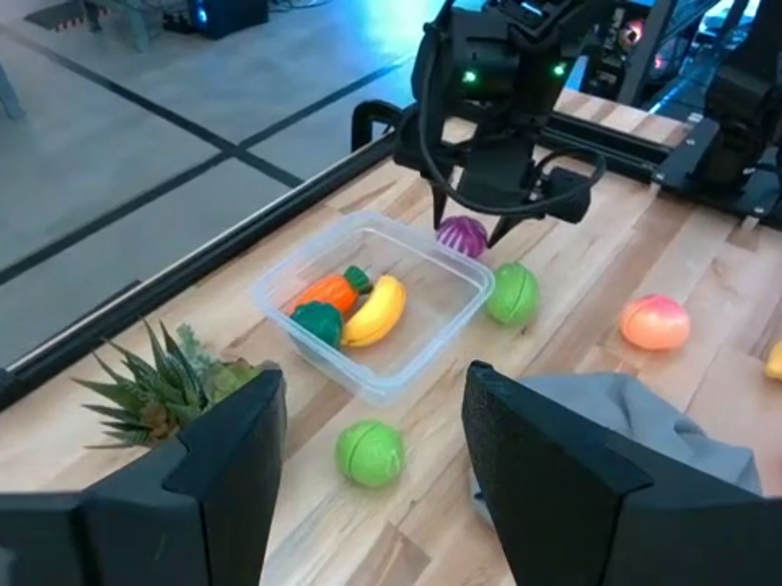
If the gripper's fingertips can go 25 centimetres, is the tupperware close enough to reach in a straight line?
No

How do I get the tupperware @ (369,305) to the location of the carrot @ (325,293)? Answer in camera directions: left/right, up/down, forward/back. Give it in centimeters.
4.2 centimetres left, then 1.1 centimetres up, then 0.5 centimetres forward

